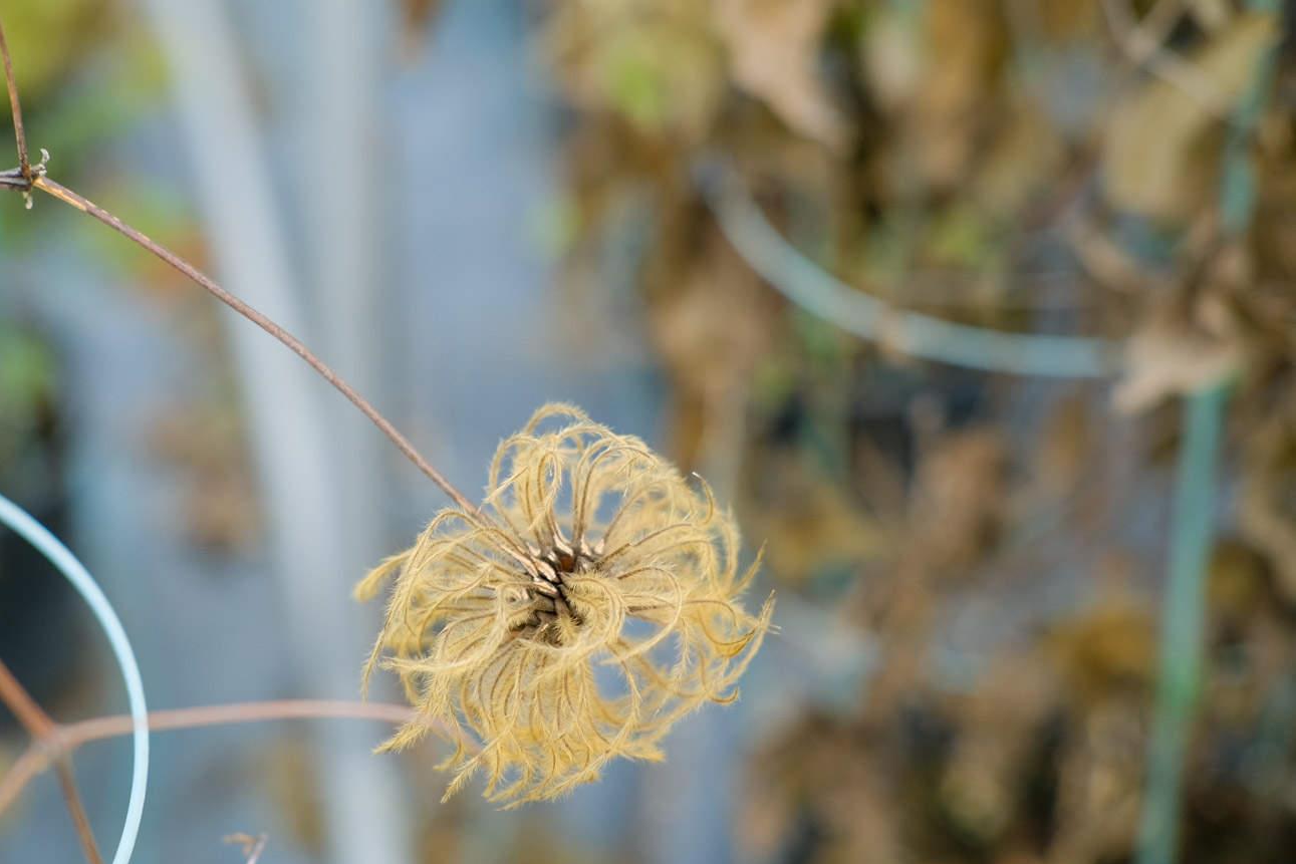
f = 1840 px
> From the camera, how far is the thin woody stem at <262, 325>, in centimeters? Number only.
23
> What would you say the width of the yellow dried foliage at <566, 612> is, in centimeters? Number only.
6
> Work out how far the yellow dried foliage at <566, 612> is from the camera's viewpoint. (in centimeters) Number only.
25
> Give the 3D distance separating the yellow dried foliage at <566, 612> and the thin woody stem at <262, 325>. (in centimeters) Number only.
6
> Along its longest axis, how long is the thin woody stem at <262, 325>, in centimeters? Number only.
7
